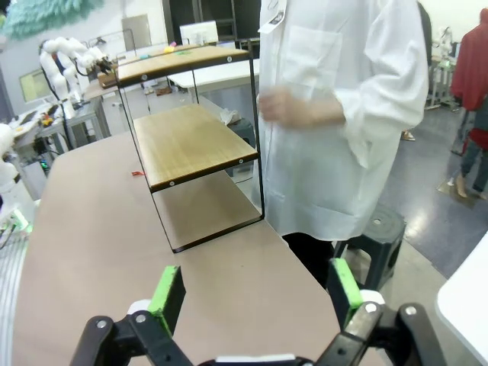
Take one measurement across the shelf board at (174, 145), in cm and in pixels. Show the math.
Real span ≈ 19.6 cm
Edges: (141, 157), (228, 128)
Apparent span = √((228 - 141)² + (157 - 128)²) = 92 px
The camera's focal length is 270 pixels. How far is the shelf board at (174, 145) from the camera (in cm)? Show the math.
Distance = focal length · real span / apparent span = 270 · 19.6 / 92 = 57.5 cm
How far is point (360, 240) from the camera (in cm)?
113.2
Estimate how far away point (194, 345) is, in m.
0.364
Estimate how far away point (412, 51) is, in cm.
38.5
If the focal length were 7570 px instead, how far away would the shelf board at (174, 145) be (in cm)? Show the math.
Distance = focal length · real span / apparent span = 7570 · 19.6 / 92 = 1612.7 cm
